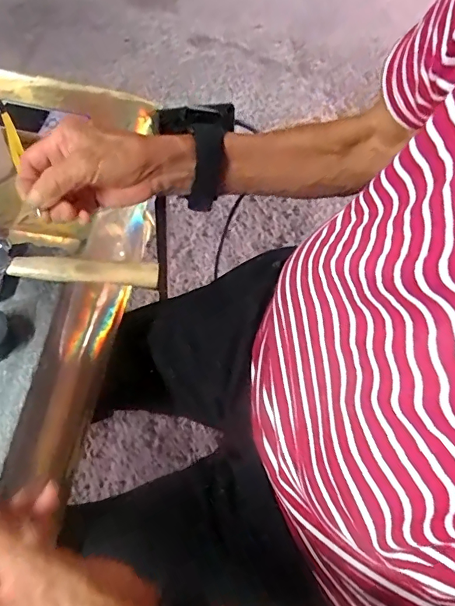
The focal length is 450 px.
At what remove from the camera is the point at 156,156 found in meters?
0.344

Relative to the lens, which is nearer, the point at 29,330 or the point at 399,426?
the point at 399,426

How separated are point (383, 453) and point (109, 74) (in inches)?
66.16

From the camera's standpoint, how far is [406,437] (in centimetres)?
23.0

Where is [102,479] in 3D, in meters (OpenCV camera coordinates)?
(-0.247, 0.348, 0.853)

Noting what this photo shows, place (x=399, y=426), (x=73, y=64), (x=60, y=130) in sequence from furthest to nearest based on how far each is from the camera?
(x=73, y=64), (x=60, y=130), (x=399, y=426)

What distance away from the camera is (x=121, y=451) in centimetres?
89.5

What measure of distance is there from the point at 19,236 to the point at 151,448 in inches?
22.67

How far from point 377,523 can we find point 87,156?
0.296 m

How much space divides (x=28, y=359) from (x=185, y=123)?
0.230m

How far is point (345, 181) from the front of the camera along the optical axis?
0.404m

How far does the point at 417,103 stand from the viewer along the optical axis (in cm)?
31.1

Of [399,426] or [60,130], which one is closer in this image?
[399,426]

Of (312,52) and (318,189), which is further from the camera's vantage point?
(312,52)

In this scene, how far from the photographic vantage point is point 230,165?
373mm

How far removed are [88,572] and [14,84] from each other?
2.033ft

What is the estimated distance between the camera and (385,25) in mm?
1845

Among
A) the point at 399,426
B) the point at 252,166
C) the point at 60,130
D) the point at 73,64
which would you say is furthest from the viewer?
the point at 73,64

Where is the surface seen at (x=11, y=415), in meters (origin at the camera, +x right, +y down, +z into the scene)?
(-0.163, 0.085, 0.322)

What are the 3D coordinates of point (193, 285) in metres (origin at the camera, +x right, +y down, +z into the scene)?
(-0.087, -0.042, 1.122)

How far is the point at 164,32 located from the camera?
177.5cm

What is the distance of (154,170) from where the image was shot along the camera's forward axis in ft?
1.137

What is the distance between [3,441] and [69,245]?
234mm
